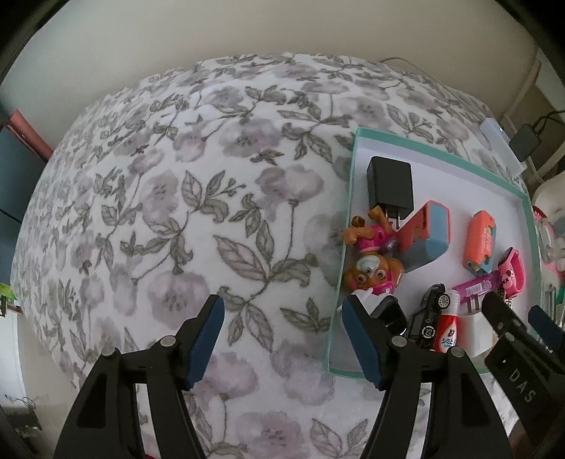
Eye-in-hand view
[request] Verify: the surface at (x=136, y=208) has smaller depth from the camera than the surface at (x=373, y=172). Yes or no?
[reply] No
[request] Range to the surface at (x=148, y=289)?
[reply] 19.5 centimeters
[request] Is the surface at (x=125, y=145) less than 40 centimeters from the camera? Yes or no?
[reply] Yes
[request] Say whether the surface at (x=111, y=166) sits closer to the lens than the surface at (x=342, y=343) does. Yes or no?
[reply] No
